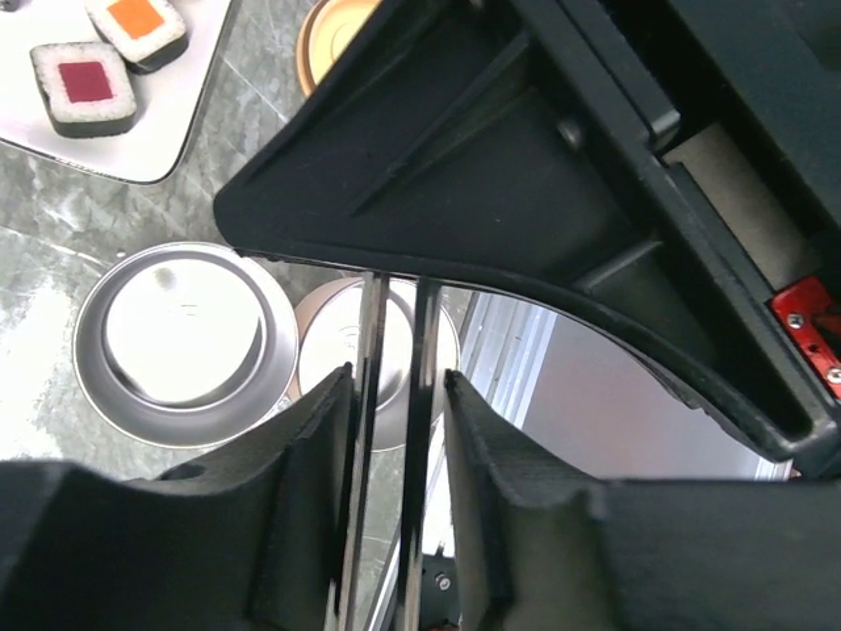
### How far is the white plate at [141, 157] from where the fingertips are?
9.5 inches

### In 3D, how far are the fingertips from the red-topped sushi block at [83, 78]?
10.1 inches

